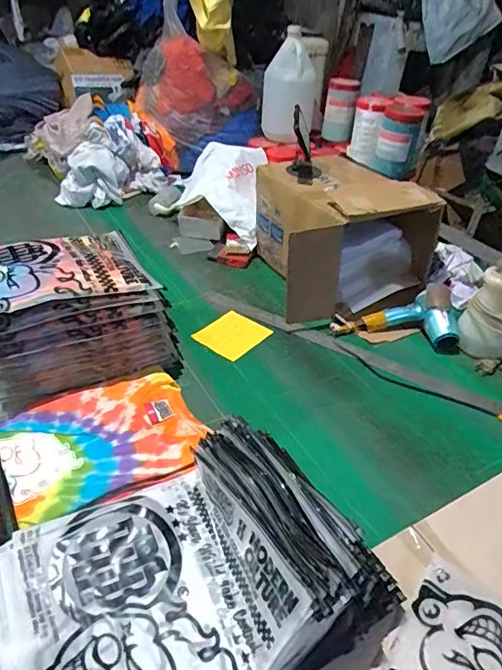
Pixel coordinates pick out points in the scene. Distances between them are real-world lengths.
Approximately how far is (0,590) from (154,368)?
0.423 metres

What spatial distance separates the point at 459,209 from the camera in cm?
231.6

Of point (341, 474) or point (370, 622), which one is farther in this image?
point (341, 474)

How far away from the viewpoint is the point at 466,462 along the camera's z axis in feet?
2.495

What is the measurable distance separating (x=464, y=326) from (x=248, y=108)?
1.175 meters

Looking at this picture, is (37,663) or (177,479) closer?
(37,663)

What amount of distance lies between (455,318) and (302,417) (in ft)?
1.367

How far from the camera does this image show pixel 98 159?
1531 mm

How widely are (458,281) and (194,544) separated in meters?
0.898

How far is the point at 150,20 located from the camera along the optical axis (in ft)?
6.076

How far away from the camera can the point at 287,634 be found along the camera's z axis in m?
0.478

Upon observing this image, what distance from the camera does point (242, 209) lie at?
129.1 centimetres

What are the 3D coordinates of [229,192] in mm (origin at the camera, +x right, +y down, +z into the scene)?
(-58, -387, 1325)

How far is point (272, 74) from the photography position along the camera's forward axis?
156.7 cm

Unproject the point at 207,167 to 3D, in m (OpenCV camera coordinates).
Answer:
(-0.128, -0.485, 1.411)

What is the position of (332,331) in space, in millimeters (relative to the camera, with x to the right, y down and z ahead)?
(171, -8, 1026)

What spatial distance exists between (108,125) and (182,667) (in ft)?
5.001

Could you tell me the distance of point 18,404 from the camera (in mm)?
778

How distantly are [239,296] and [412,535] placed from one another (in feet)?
2.177

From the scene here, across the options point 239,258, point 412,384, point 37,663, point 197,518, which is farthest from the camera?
point 239,258

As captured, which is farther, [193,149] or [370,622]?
[193,149]

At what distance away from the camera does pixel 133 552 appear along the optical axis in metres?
0.578

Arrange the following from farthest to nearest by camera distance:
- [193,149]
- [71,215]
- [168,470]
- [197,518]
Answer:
[193,149], [71,215], [168,470], [197,518]
